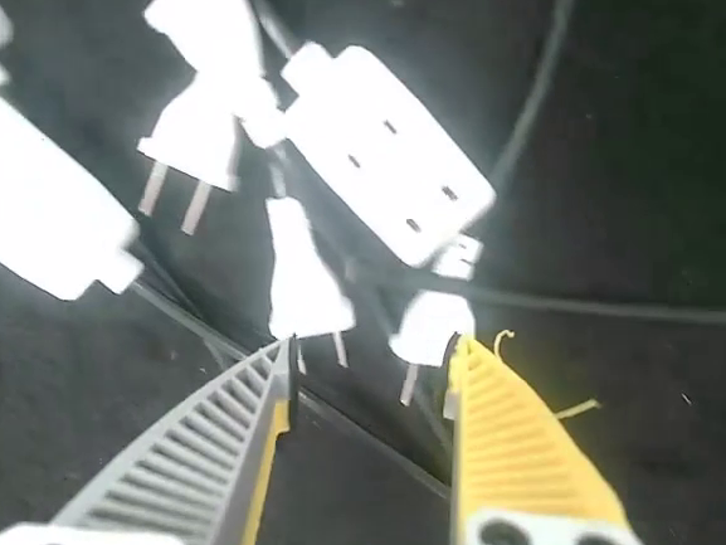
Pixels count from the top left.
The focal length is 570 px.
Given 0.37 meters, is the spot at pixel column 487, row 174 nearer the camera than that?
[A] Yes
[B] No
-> A
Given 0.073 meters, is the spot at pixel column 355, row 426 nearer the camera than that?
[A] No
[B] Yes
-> A
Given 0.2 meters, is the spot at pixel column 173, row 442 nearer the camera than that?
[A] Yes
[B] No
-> A
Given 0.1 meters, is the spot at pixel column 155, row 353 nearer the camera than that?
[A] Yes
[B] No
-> B
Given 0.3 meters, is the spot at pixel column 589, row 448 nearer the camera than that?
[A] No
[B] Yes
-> B
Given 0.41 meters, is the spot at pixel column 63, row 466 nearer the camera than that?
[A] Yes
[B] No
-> A
